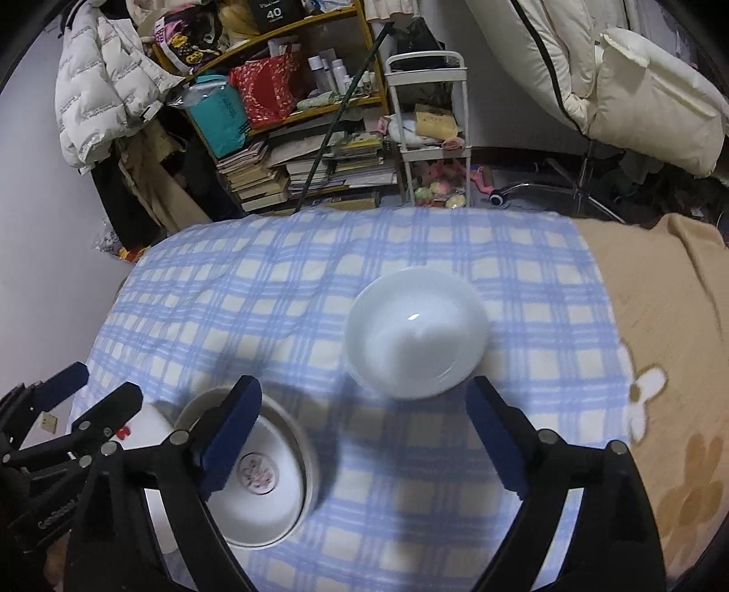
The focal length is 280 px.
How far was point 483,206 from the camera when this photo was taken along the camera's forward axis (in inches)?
36.14

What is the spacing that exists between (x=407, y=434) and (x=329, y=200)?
101.5cm

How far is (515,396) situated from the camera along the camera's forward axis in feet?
0.642

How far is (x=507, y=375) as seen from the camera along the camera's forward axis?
20.7 cm

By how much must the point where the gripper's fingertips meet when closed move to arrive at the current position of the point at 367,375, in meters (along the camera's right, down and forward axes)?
(0.002, 0.022, 0.088)

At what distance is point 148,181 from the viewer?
31.46 inches

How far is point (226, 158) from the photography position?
33.89 inches

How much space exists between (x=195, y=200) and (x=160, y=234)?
21.7 centimetres

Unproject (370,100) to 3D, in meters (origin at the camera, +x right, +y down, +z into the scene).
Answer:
(0.021, -0.622, 0.707)

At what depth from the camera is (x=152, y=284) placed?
1.373ft

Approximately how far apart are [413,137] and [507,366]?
2.198 ft

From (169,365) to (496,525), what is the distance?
15.45 inches

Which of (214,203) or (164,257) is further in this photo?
(214,203)

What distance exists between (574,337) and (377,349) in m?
0.191

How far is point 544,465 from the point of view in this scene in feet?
0.180

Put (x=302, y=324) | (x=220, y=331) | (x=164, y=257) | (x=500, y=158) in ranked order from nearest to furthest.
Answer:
(x=302, y=324), (x=220, y=331), (x=164, y=257), (x=500, y=158)

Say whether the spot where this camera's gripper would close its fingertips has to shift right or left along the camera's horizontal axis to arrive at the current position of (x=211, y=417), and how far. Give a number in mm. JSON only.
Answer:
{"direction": "left", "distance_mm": 52}

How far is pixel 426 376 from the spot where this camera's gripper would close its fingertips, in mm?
119

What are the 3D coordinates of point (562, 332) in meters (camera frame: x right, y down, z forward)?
(0.185, 0.028, 0.212)

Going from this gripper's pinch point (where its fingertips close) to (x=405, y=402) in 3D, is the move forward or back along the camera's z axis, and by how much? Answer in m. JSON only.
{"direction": "forward", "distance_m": 0.095}

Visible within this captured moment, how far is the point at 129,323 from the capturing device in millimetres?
372

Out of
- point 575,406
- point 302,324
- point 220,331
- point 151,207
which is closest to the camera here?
point 575,406

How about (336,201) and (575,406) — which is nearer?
(575,406)

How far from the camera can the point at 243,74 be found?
2.020 feet

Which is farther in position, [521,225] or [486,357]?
[521,225]

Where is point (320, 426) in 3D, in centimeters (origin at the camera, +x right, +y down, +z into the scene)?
(-3.8, 11.1, 22.9)

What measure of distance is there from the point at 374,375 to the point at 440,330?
0.245ft
